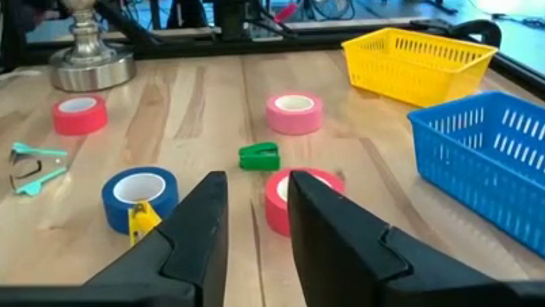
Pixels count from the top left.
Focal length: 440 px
Where would you grab the red roll at 79,113, its right or left side, to pull it in toward the middle of the image?
Answer: right
If the camera pans right, does the red roll at 79,113 leave the frame earlier or later than whatever is at the centre right now?
Answer: earlier
